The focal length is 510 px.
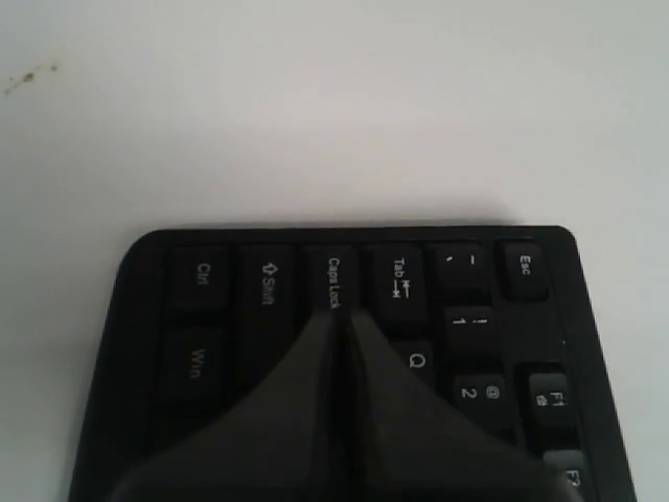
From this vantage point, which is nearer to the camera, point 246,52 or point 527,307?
point 527,307

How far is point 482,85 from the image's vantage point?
0.681 feet

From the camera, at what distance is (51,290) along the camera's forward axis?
16.1 centimetres

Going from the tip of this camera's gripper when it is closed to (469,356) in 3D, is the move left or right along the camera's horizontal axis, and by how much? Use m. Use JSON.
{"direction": "right", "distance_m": 0.036}

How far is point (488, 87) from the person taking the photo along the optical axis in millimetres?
207

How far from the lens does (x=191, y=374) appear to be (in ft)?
0.449

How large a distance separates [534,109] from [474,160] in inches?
1.44

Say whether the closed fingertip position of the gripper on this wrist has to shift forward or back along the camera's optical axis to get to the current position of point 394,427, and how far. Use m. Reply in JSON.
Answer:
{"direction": "back", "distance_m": 0.052}

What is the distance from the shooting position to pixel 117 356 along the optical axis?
0.465 feet

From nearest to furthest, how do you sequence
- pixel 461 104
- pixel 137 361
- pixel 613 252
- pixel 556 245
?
pixel 137 361 < pixel 556 245 < pixel 613 252 < pixel 461 104

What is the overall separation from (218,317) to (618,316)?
0.131 metres

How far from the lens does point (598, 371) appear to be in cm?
14.6

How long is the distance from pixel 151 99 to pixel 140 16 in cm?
4.0

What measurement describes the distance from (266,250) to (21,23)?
0.457ft

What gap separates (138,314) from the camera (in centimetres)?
14.6

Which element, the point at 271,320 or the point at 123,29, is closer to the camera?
the point at 271,320

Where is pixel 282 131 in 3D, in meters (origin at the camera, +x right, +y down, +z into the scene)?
(-0.019, -0.037, 0.191)

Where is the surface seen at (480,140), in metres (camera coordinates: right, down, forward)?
(0.056, -0.034, 0.197)

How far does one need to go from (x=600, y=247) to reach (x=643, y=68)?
89 mm

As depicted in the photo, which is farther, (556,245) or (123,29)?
(123,29)

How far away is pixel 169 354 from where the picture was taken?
0.458 feet

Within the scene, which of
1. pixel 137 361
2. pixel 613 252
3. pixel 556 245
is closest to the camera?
pixel 137 361

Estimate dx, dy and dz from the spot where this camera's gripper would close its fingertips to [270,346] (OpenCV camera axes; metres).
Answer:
(-0.019, -0.002, 0.020)

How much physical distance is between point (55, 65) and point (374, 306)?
149 millimetres

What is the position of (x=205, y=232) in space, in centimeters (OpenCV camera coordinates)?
(-3.9, 0.1, 15.7)

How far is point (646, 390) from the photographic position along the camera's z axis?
165 mm

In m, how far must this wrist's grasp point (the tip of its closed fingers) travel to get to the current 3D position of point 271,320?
0.031
